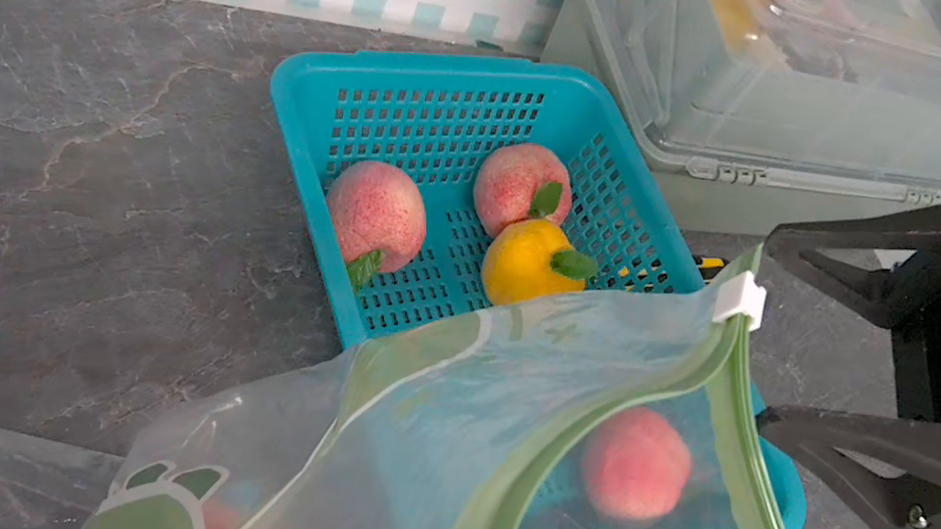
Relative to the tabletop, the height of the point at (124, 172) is 0.0 centimetres.
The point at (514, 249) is 5.6 centimetres above the tabletop.
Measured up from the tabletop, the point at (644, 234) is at 8.2 centimetres.
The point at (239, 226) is 0.0 centimetres above the tabletop.
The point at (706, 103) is 14.7 centimetres above the tabletop.
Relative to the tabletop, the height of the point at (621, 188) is 7.9 centimetres.
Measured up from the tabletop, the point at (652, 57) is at 13.0 centimetres.
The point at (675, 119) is 12.5 centimetres above the tabletop.
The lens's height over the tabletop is 41.2 centimetres.
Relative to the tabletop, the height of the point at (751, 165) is 11.0 centimetres.
